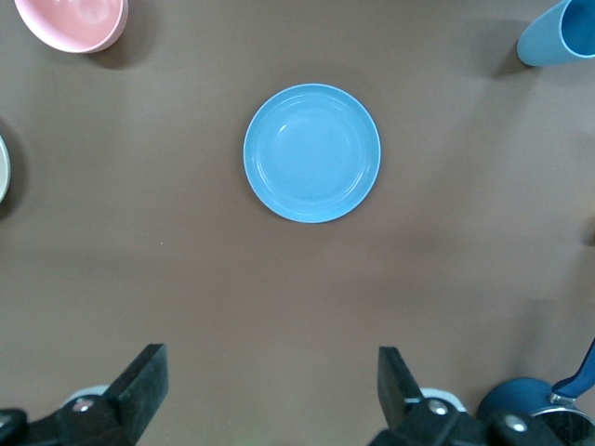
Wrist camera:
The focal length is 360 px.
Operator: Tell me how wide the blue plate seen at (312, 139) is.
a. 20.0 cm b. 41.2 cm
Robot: a.
